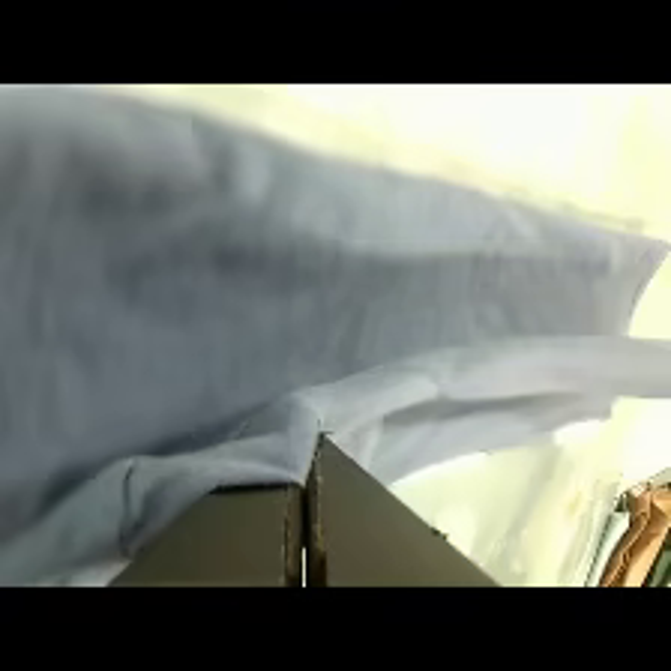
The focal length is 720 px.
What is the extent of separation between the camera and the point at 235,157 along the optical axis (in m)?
0.249

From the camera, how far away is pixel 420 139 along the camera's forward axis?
33.5 cm

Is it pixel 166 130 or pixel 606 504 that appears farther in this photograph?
pixel 606 504

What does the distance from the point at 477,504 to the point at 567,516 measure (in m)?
0.247

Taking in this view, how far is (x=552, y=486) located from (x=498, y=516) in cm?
10.5

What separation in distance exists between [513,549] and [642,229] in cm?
30.4

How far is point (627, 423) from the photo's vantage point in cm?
79.1

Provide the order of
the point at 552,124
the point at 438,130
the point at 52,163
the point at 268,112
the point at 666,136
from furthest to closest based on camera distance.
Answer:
the point at 666,136 > the point at 552,124 > the point at 438,130 > the point at 268,112 > the point at 52,163

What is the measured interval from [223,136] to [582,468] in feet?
1.953

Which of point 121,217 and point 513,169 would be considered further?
point 513,169

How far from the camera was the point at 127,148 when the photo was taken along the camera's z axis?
21.8cm

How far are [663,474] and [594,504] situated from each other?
27.9 centimetres

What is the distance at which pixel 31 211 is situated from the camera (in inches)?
8.05

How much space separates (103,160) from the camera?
0.702 ft

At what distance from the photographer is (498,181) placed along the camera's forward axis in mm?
406

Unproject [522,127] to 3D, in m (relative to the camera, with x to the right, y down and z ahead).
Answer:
(0.119, -0.125, 0.408)

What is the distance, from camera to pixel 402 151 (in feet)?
1.076

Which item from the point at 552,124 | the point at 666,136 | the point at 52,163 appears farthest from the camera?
the point at 666,136

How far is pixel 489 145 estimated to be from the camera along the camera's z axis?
1.268ft

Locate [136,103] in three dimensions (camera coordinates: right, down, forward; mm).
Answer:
(-53, -73, 216)

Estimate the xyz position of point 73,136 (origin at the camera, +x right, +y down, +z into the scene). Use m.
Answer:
(-0.068, -0.060, 0.205)

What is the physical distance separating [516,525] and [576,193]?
298 millimetres

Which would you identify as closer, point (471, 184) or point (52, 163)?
point (52, 163)
